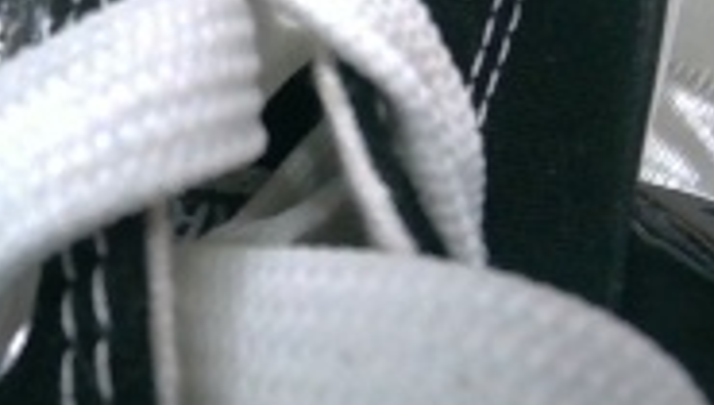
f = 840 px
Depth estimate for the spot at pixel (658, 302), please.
86 mm
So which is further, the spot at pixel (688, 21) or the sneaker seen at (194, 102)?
the spot at pixel (688, 21)
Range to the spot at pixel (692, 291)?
83 mm
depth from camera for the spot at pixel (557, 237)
79 mm
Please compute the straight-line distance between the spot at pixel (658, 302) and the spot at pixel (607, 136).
18 mm
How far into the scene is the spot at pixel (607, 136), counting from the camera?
78 mm
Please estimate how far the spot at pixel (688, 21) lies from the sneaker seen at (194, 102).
362 mm
